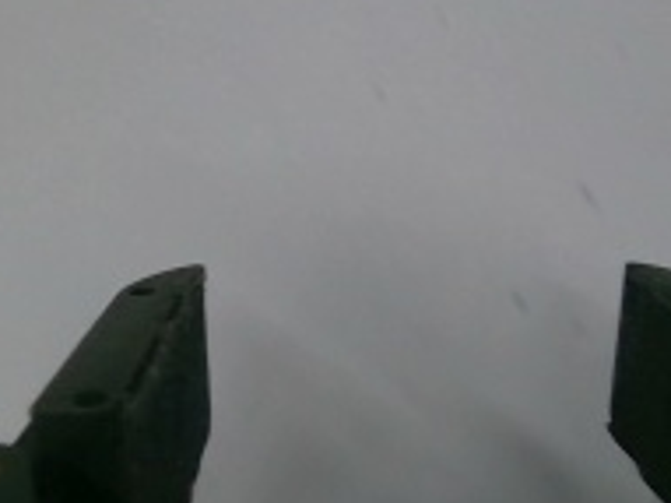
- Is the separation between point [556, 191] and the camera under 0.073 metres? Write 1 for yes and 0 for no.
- 0
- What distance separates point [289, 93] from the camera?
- 0.160 metres.
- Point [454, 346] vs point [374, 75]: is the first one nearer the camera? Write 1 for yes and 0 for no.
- 1
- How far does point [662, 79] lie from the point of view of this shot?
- 0.159 metres.
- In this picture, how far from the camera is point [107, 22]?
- 0.171 metres.
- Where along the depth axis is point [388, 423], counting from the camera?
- 0.125 metres.
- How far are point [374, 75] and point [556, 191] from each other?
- 0.045 metres.
